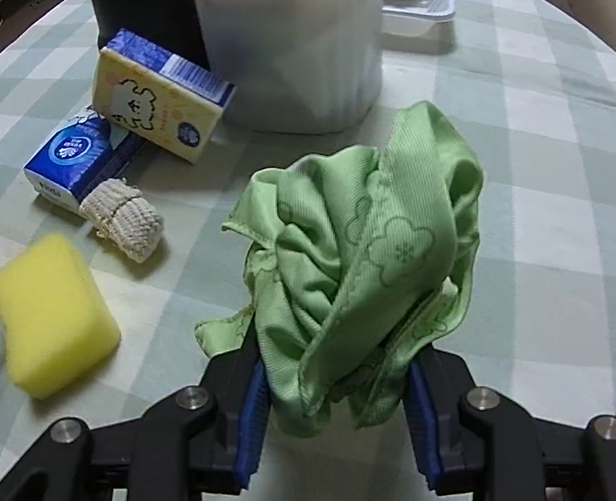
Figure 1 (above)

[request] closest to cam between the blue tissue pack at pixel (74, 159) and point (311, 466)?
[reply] Point (311, 466)
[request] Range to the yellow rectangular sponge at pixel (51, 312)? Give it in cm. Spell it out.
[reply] Seventeen centimetres
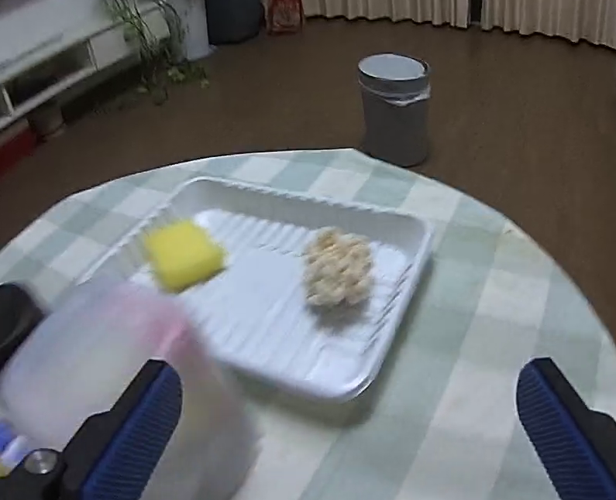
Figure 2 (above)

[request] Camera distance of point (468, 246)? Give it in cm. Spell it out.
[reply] Forty-two centimetres
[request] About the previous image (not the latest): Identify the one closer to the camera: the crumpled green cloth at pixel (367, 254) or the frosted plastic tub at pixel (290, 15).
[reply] The crumpled green cloth
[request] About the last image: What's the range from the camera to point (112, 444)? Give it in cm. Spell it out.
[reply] Eight centimetres
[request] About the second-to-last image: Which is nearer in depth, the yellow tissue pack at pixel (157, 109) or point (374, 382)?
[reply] Point (374, 382)
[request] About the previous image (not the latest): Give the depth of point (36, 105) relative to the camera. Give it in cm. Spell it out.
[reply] Thirty centimetres
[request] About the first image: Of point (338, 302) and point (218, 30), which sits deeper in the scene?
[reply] Point (218, 30)
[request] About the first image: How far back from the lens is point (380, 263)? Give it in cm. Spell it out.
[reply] Nine centimetres
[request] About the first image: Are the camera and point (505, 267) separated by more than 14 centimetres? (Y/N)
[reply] Y
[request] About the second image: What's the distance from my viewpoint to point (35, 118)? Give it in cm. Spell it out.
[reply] One hundred eighty-nine centimetres
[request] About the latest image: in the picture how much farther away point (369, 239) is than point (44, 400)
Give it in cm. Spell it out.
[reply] Twenty-four centimetres
